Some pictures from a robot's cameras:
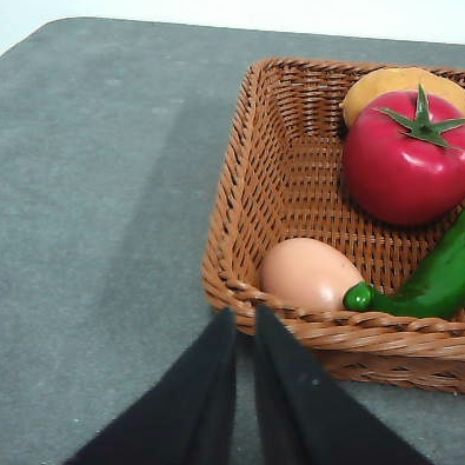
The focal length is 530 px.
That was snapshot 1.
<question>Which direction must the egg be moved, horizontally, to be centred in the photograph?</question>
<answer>left</answer>
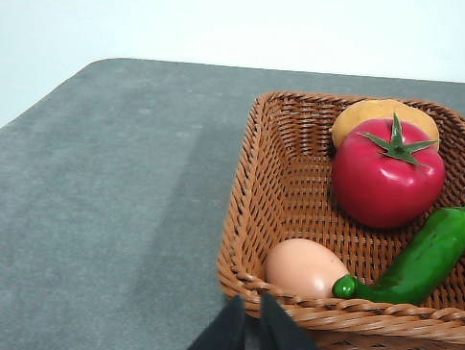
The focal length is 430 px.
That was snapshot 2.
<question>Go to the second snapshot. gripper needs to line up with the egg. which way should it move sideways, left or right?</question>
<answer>right</answer>
